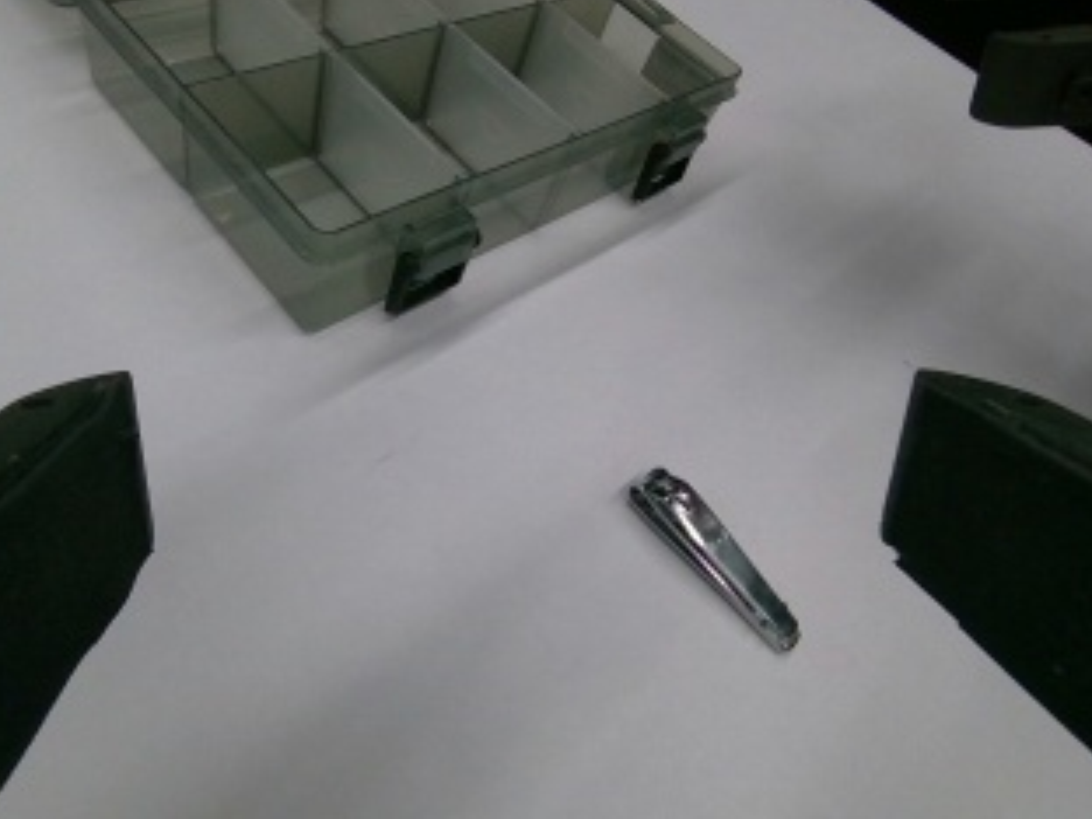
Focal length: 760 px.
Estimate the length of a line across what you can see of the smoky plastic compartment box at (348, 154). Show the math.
Actual span ≈ 18.2 cm
Opposite edges: (159, 154), (691, 154)
Span in the image = 691 − 159 = 532 px
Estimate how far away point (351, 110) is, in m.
0.232
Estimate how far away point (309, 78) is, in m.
0.229
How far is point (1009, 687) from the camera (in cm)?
21.2
